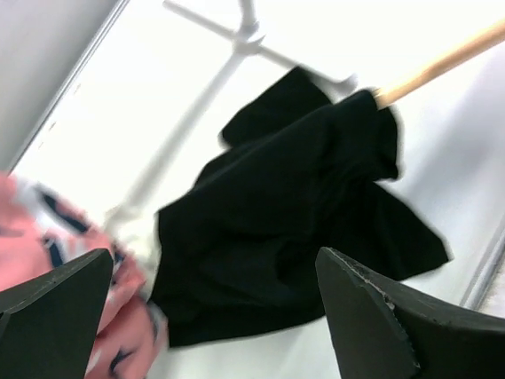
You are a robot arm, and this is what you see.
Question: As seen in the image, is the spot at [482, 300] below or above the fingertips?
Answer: below

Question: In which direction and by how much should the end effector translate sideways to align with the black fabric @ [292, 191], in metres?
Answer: 0.070 m right

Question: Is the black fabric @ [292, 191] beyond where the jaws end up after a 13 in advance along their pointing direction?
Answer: no

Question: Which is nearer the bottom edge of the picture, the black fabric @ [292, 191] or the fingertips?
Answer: the fingertips

